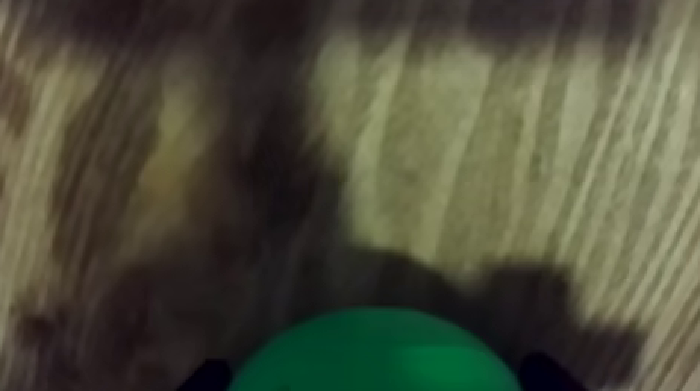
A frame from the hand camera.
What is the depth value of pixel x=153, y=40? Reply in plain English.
I'd estimate 5.0 inches.
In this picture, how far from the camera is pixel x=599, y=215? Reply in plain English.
Somewhere near 5.1 inches.
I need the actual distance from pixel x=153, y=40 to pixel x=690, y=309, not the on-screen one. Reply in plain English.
Somewhere around 5.9 inches.
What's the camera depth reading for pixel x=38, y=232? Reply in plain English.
Its depth is about 5.6 inches.
